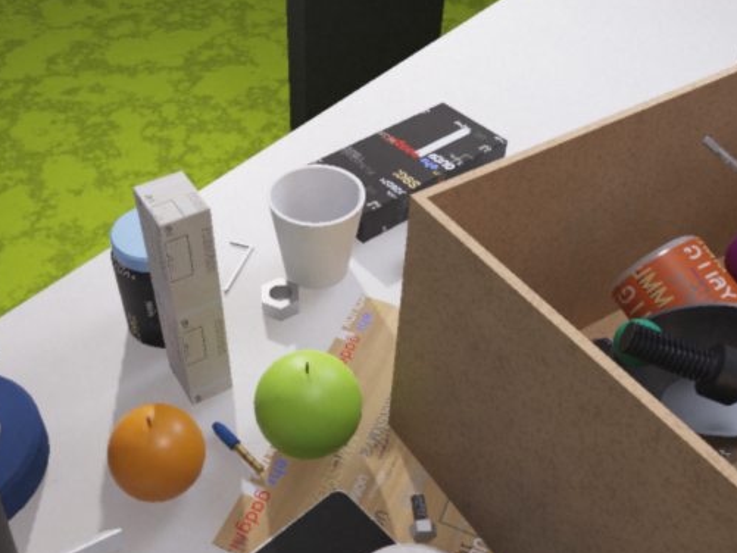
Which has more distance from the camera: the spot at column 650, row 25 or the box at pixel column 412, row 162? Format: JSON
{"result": "spot at column 650, row 25"}
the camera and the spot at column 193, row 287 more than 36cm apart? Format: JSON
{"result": true}
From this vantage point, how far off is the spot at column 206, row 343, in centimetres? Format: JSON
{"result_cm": 57.7}
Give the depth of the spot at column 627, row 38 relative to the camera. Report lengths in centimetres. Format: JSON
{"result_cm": 106.5}
